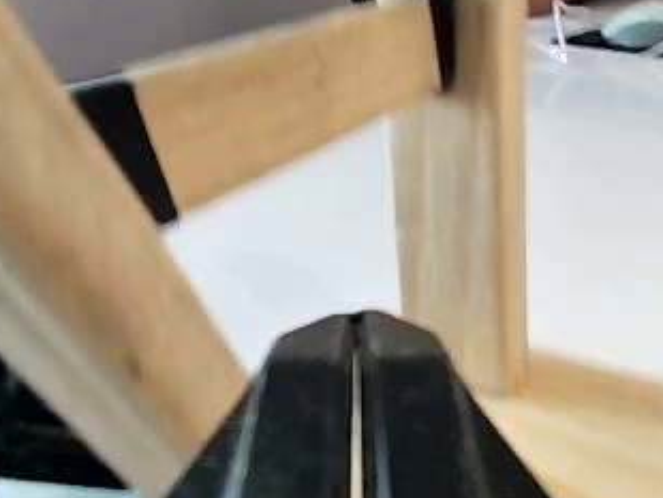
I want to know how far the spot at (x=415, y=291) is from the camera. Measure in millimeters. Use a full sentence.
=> Relative to the camera, the spot at (x=415, y=291) sits at a depth of 233 mm.
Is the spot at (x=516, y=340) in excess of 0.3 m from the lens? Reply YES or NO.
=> NO
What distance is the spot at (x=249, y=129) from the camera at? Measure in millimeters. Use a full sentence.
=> The distance from the camera to the spot at (x=249, y=129) is 153 mm.
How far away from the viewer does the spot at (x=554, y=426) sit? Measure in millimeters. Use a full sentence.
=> The camera sees the spot at (x=554, y=426) at a depth of 206 mm.
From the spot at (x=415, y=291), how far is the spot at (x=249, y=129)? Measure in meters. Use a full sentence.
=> The distance from the spot at (x=415, y=291) to the spot at (x=249, y=129) is 0.104 m.
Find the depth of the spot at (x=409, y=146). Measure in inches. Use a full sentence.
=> The spot at (x=409, y=146) is at a depth of 8.6 in.
